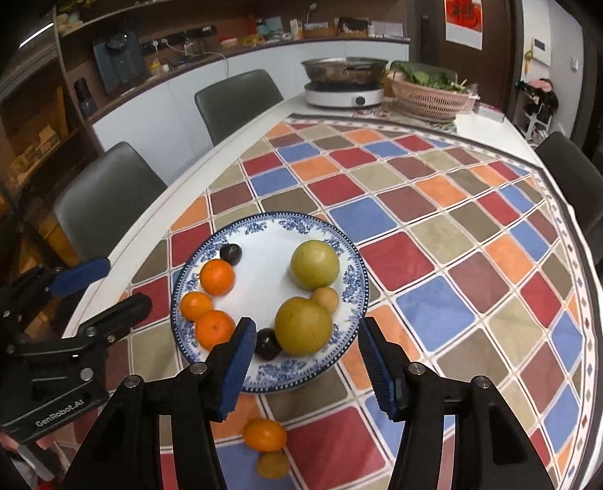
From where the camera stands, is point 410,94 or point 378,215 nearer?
point 378,215

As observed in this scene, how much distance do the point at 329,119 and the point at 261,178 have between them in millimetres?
308

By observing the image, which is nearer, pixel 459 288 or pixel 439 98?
pixel 459 288

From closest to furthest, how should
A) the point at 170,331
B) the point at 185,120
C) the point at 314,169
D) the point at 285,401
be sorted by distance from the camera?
the point at 285,401 < the point at 170,331 < the point at 314,169 < the point at 185,120

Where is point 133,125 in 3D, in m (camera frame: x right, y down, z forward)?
(-0.672, -0.488, 0.690)

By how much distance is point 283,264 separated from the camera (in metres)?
0.27

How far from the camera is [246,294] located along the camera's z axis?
25.3cm

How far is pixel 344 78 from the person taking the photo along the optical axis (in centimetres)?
53.9

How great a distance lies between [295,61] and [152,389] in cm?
205.2

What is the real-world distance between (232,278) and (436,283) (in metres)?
0.23

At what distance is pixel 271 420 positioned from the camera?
0.15 m

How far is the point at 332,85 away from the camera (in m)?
0.58

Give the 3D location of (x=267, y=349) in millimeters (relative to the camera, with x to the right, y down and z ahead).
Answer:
(-30, 90, 192)

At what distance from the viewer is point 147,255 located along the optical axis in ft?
1.07

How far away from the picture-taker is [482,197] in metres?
0.31

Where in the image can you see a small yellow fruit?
(325, 299)

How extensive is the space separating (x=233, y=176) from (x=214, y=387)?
42.1cm

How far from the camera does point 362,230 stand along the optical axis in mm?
295

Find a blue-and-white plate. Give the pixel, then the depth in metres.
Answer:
(353, 263), 0.249 metres

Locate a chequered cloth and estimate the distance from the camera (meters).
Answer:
(438, 232), 0.276 meters
